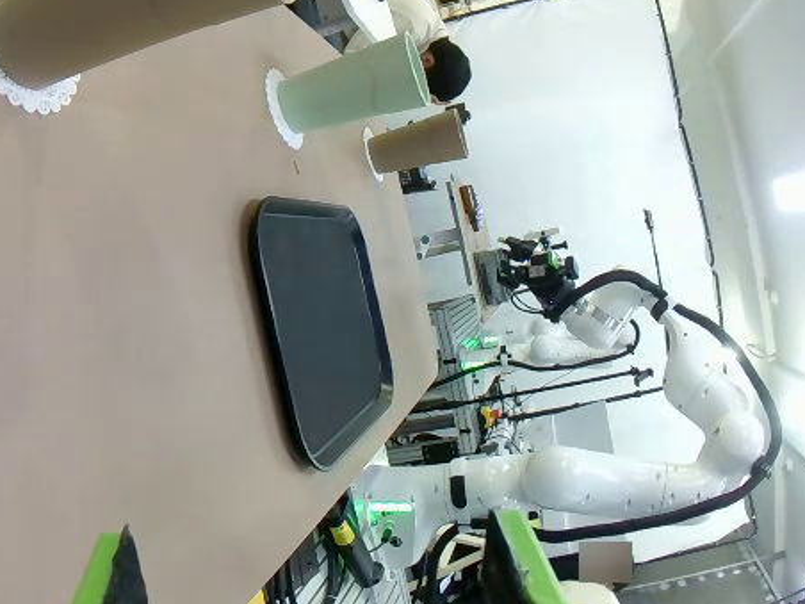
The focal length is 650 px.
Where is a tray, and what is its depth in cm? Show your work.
Pixel: (323, 328)
Edge pixels: (295, 200), (349, 447)
Size in the image = sqrt((349 - 295)**2 + (447 - 200)**2) = 253 px
Real size ~ 26.9 cm
Depth = focal length * real size / size in the image = 650 * 26.9 / 253 = 69.1 cm
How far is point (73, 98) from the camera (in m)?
0.36
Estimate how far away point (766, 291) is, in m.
3.22
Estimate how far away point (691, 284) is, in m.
2.76
